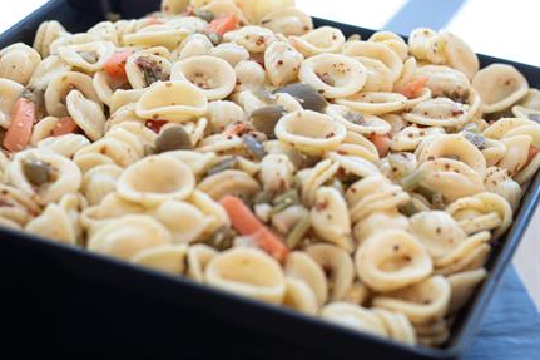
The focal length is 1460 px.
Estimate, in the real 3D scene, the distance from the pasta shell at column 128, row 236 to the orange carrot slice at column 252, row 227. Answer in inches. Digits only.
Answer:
1.4
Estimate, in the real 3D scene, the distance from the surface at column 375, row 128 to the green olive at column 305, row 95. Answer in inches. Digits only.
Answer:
0.9
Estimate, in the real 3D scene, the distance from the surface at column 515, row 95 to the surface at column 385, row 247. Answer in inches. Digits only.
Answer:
4.7
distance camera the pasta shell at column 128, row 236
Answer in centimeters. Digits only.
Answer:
38.0
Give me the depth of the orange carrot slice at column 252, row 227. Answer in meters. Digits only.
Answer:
0.393
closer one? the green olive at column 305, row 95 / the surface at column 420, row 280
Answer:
surface at column 420, row 280
